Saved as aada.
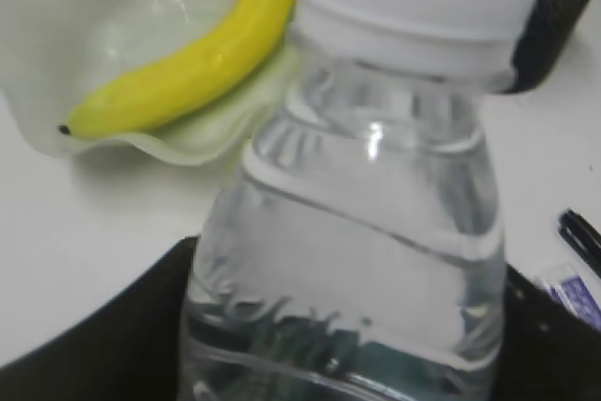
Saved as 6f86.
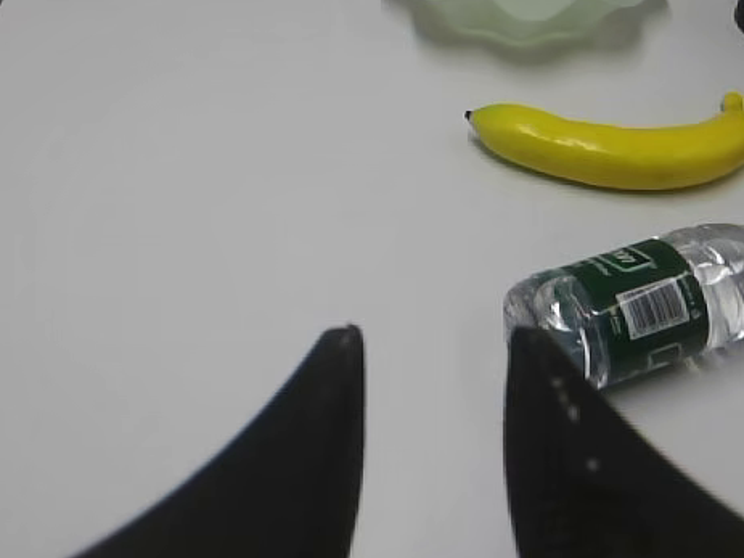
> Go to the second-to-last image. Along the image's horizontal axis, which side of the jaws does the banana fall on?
left
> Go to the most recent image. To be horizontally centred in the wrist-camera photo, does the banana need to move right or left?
left
